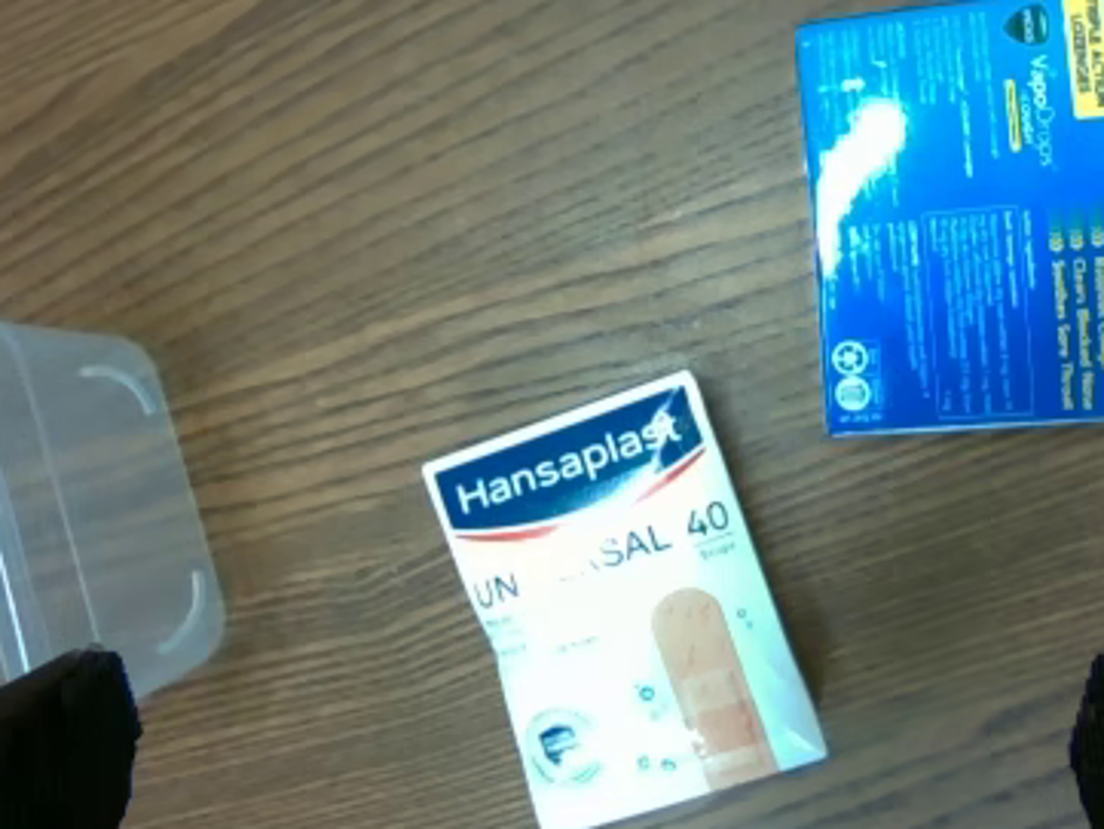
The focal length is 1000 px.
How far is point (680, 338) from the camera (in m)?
0.300
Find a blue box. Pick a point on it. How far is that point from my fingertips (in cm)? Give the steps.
Where the fingertips would meet: pixel (588, 709), depth ≈ 9.5 cm
Blue box: pixel (983, 319), depth ≈ 25.6 cm
Forward = object depth − fingertip depth = 25.6 − 9.5 = 16.1 cm
Right of the fingertips ≈ 10.2 cm
Down from the fingertips ≈ -4.1 cm
Straight-line distance = √(forward² + right² + down²) = √(16.1² + 10.2² + (-4.1)²) = 19.5 cm
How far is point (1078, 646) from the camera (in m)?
0.274
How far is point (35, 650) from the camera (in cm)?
23.0
